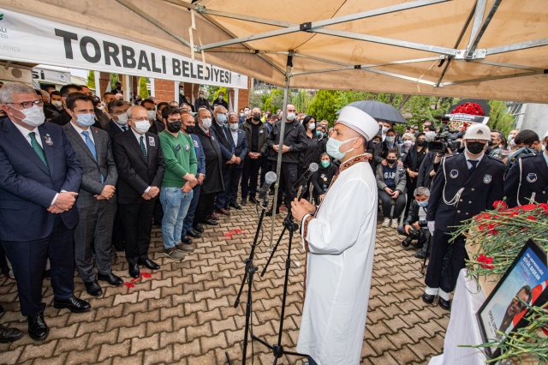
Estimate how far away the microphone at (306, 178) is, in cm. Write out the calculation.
Edge pixels: (315, 162), (295, 193)
Real size across the line of sight ~ 36.1 cm
Size in pixels = sqrt((315 - 295)**2 + (193 - 162)**2) = 37 px
Focal length ~ 270 px
Distance from the camera = focal length * real size / size in pixels = 270 * 36.1 / 37 = 263.4 cm
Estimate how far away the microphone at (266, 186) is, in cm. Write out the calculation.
Edge pixels: (273, 171), (263, 198)
Real size across the line of sight ~ 27.2 cm
Size in pixels = sqrt((273 - 263)**2 + (198 - 171)**2) = 29 px
Distance from the camera = focal length * real size / size in pixels = 270 * 27.2 / 29 = 253.2 cm
